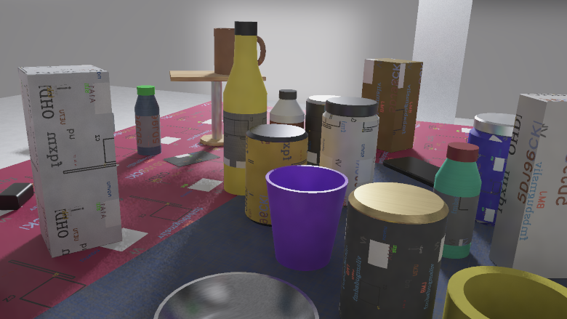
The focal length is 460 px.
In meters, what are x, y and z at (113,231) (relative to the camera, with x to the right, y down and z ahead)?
(-0.184, 0.078, 0.489)

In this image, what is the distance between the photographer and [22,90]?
1.480 feet

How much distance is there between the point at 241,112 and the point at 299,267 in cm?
23.6

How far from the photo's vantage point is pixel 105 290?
407 mm

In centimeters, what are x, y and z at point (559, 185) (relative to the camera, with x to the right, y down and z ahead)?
(25.2, 2.4, 42.3)

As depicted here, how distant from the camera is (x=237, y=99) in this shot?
59.7 centimetres

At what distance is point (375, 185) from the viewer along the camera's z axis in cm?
37.1

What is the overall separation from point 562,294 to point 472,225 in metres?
0.142

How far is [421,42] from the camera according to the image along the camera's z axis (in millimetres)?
2736

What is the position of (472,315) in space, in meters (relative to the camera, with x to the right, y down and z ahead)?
(0.128, 0.106, 0.314)

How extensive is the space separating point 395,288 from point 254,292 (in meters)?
0.122

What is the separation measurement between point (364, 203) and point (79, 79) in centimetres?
29.0

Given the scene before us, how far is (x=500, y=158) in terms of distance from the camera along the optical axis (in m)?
0.538

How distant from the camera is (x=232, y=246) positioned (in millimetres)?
493

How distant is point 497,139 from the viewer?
536mm

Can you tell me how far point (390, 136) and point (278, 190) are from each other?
489mm

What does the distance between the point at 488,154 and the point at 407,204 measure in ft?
0.857

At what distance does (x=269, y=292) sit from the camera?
384mm
